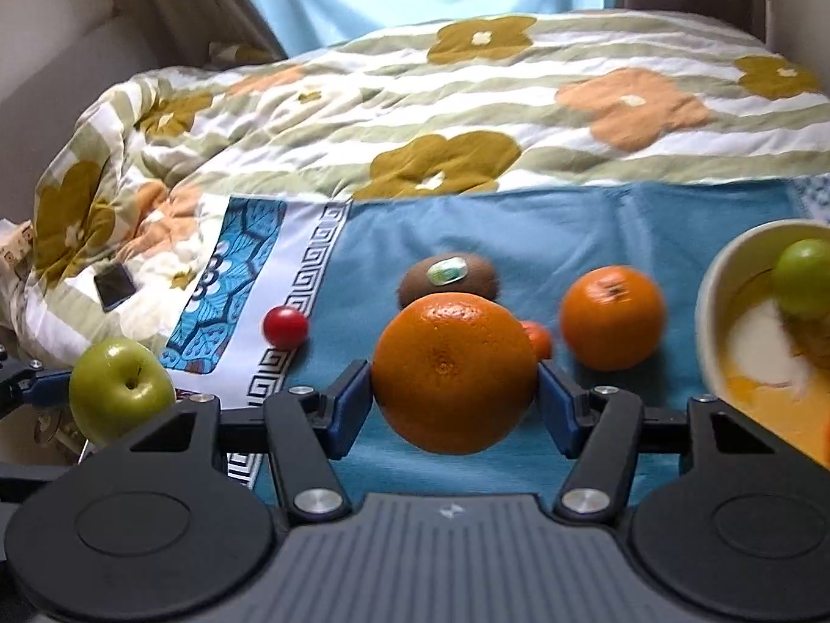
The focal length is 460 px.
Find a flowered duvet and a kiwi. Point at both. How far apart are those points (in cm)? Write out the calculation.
Flowered duvet: at (505, 87), depth ≈ 88.2 cm
Kiwi: at (449, 276), depth ≈ 28.1 cm
Difference in the image plane ≈ 38.4 cm
Depth difference = 88.2 - 28.1 = 60.1 cm
Straight-line distance = sqrt(difference in the image plane^2 + depth difference^2) = sqrt(38.4^2 + 60.1^2) = 71.3 cm
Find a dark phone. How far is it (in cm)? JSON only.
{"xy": [115, 286], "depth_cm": 72.1}
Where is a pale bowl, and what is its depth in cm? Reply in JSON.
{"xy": [713, 301], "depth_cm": 23.5}
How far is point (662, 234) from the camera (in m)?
0.316
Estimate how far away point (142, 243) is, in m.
0.796
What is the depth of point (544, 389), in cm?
12.1
